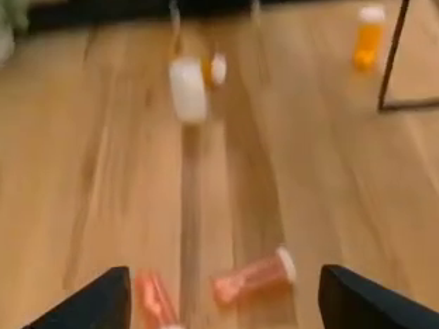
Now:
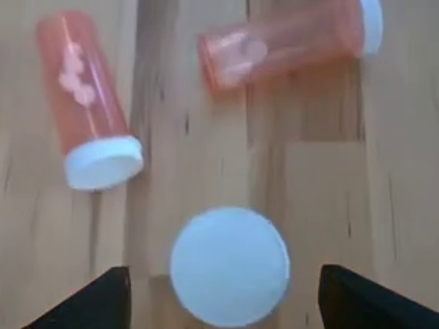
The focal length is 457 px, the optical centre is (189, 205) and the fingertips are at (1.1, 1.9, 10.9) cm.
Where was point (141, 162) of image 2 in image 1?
out of view
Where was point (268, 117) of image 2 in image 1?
[248, 316]
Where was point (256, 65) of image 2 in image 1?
[239, 290]
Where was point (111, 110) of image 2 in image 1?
[170, 314]
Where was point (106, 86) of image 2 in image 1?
[166, 302]
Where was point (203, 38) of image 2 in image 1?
[212, 278]
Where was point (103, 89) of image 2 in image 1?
[165, 304]
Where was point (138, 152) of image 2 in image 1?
out of view
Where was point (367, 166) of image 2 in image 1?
out of view
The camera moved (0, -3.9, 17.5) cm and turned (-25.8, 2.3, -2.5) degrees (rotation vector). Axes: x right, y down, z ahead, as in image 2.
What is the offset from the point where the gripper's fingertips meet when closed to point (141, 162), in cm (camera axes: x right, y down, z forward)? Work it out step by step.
Same point in image 1: out of view, so can't triangulate
Depth by eye ≈ 15.7 cm
Right of the camera = (x − centre x) × depth / focal length = (141 − 189) × 15.7 / 457 = -1.6 cm
Down from the camera = (y − centre y) × depth / focal length = (162 − 205) × 15.7 / 457 = -1.5 cm
From the fingertips = (right, down, depth) − fingertips = (-1.6, -1.5, 15.7) − (1.1, 1.9, 10.9) = (-2.7, -3.4, 4.8) cm
Would closing now pinch that exact spot? no
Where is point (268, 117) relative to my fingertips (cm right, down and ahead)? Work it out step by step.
Same point in image 1: (248, 316)
Lens distortion: small
Without the rotation = (248, 316) rotated by (25.8, -2.3, 2.5) degrees = (228, 109)
Disparity in x = 228 − 268 = -40 px
Pixels from centre = 228 − 189 = 39 px
Depth = (focal length × move right − pixels from centre × move ahead) / disparity = (457 × 0 − 39 × 17.5) / (-40) = (0 − 682.5) / (-40) = -682.5 / (-40) = 17.1 cm
Right of the camera = (x − centre x) × depth / focal length = (268 − 189) × 17.1 / 457 = 3.0 cm
Down from the camera = (y − centre y) × depth / focal length = (117 − 205) × 17.1 / 457 = -3.3 cm
From the fingertips = (right, down, depth) − fingertips = (3.0, -3.3, 17.1) − (1.1, 1.9, 10.9) = (1.9, -5.2, 6.2) cm
Would closing now pinch that exact spot? no
